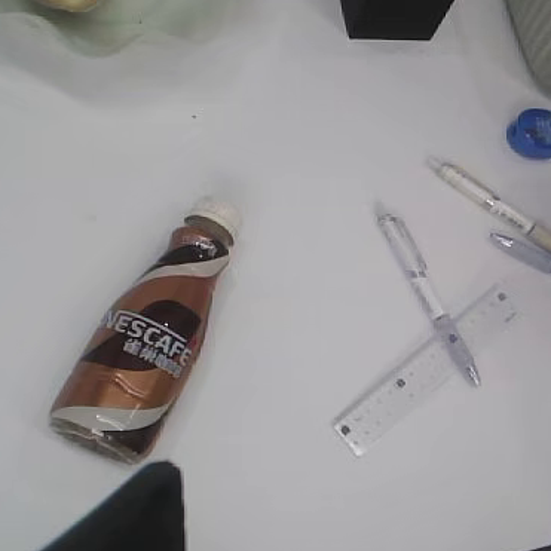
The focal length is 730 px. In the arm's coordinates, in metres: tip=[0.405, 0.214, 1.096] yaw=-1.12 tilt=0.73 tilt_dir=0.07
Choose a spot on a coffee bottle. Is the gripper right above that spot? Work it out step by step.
Coffee bottle: pixel (149, 346)
Going straight down, the gripper lands at: (184, 533)
Offset right in the picture ≈ -0.032 m
Offset up in the picture ≈ 0.097 m
Picture right, in the arm's axes = (cos(yaw), sin(yaw)) = (cos(-1.12), sin(-1.12)) = (0.436, -0.900)
Picture up, in the arm's axes = (-sin(yaw), cos(yaw)) = (0.900, 0.436)
Move = offset right × picture right + offset up × picture up = -0.032 × (0.436, -0.900) + 0.097 × (0.900, 0.436) = (0.073, 0.071) m
New position = tip + move = (0.405, 0.214) + (0.073, 0.071) = (0.478, 0.285) m
Length of the move = √(0.073² + 0.071²) = 0.102 m
Lined up (within 0.02 m)? 0.102 ≥ 0.02, so no
